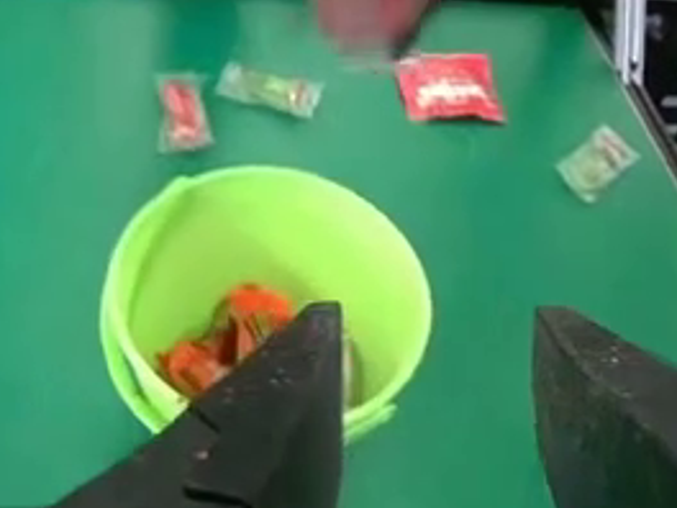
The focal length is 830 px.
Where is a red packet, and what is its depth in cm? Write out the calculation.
Position in the image: (447, 83)
Endpoints: (401, 88), (493, 88)
Apparent size = 493 - 401 = 92 px
True size ≈ 7.9 cm
Distance = focal length * true size / apparent size = 830 * 7.9 / 92 = 71.3 cm
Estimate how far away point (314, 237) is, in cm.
45.0
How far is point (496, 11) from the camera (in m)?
0.776
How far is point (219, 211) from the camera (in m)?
0.430
